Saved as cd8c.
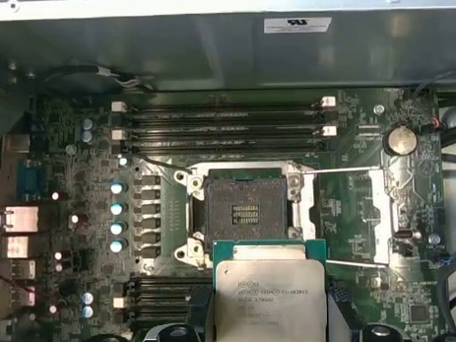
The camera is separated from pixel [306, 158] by 11.1 inches.
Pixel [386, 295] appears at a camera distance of 10.8 inches.
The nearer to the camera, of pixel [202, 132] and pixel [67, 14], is pixel [67, 14].
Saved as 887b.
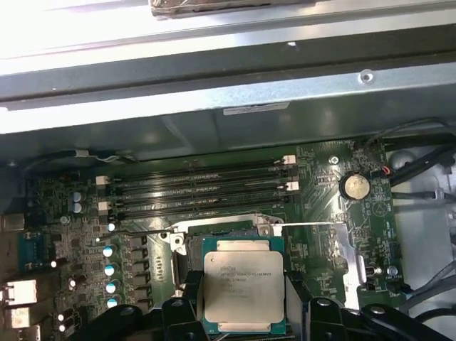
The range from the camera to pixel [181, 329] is 3.6 inches.
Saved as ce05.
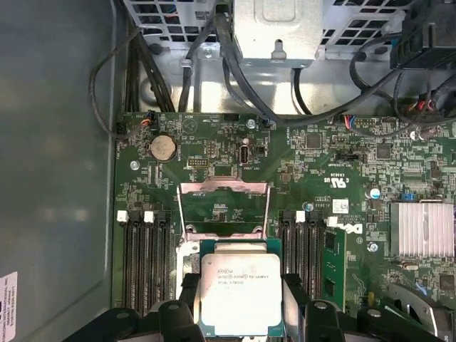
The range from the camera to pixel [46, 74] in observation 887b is 3.4 inches.
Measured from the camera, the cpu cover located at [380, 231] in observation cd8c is 10.9 inches away.
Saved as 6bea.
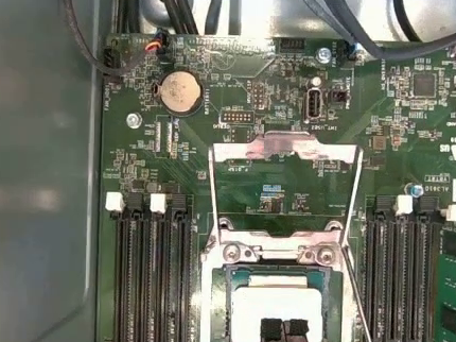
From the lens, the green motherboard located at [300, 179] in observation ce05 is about 9.1 inches away.
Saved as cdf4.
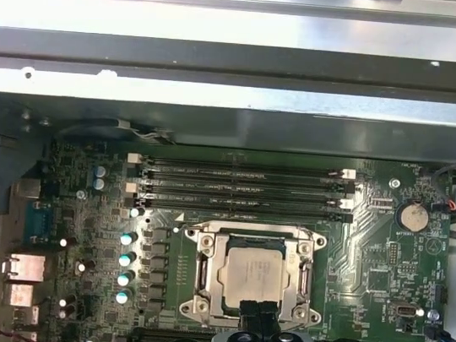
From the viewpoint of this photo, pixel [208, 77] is 3.8 inches away.
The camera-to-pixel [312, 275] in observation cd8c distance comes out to 6.1 inches.
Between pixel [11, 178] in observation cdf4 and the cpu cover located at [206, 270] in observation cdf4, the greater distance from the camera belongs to the cpu cover located at [206, 270] in observation cdf4.
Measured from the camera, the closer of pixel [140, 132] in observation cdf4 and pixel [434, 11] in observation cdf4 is pixel [140, 132] in observation cdf4.
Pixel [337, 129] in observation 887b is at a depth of 7.9 inches.
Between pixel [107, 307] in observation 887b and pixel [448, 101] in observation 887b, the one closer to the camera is pixel [448, 101] in observation 887b.
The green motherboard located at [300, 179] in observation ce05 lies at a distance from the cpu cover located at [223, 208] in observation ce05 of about 2.6 inches.
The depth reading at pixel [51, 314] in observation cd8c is 11.3 inches.
